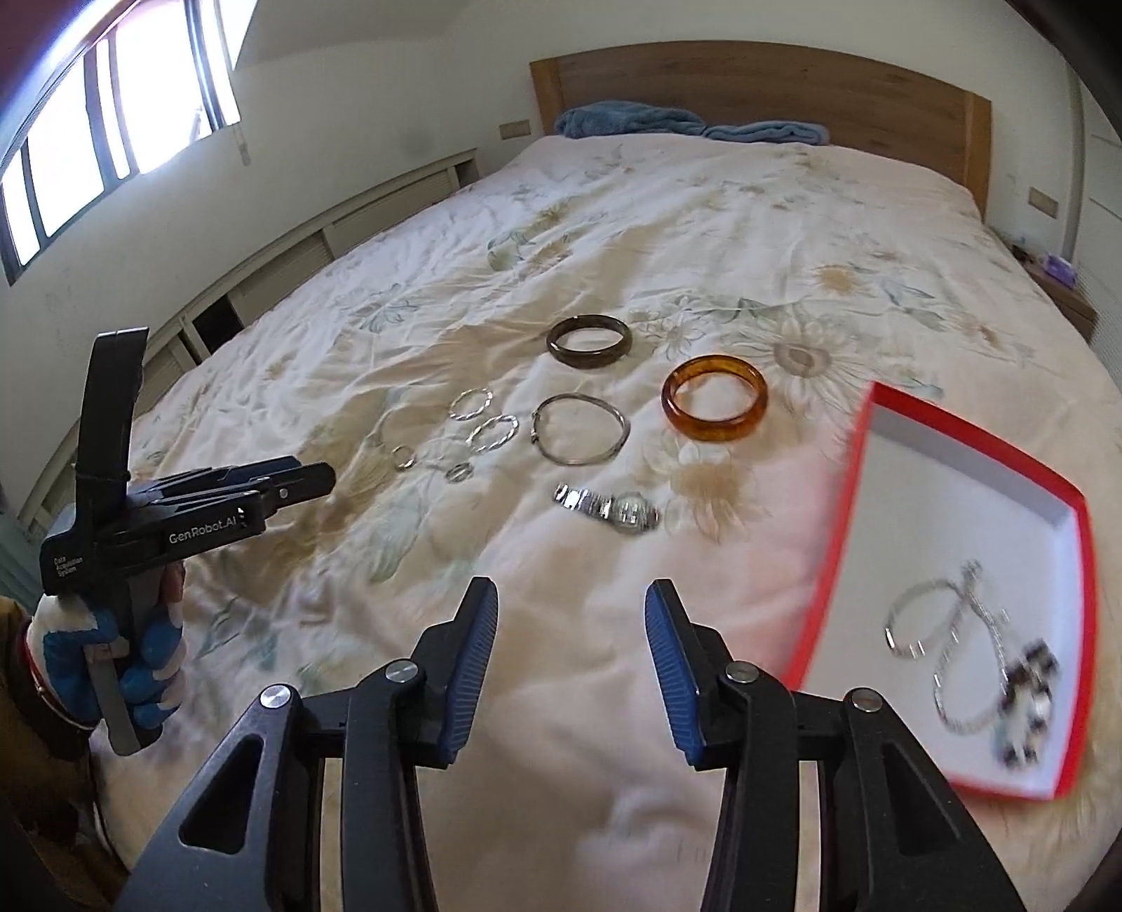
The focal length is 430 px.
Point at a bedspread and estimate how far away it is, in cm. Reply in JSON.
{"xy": [835, 267], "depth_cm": 41.3}
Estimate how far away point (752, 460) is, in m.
0.254
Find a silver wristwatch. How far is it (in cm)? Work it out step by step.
Position in the image: (629, 511)
Edges: (560, 505), (658, 515)
Size in the image = √((658 − 560)² + (515 − 505)²) = 99 px
True size ≈ 5.9 cm
Distance = focal length × true size / size in the image = 430 × 5.9 / 99 = 25.6 cm
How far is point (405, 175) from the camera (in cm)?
144.6
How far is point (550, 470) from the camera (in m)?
0.285
